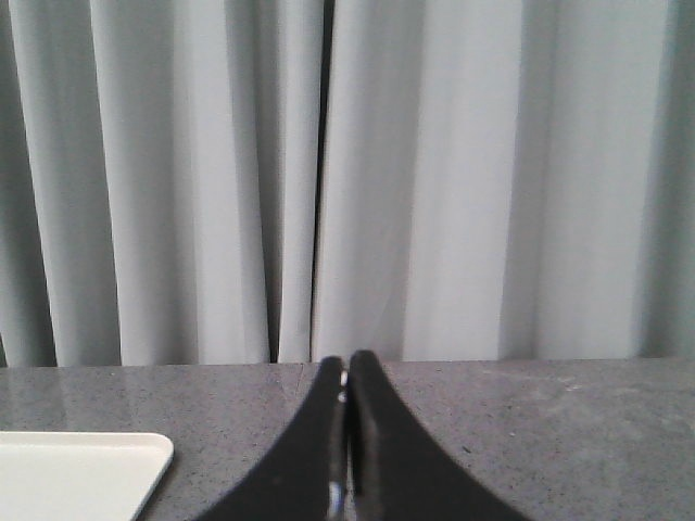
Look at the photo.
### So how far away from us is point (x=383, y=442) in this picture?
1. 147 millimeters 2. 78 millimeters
2

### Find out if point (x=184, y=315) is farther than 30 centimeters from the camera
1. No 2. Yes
2

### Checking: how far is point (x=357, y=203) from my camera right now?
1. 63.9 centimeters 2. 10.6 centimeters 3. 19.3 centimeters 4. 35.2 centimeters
1

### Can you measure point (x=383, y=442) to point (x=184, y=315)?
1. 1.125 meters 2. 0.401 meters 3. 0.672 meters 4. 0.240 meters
3

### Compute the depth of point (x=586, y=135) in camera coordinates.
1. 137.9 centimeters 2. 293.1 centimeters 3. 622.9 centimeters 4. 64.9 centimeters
4

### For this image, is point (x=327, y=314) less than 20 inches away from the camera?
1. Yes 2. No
2

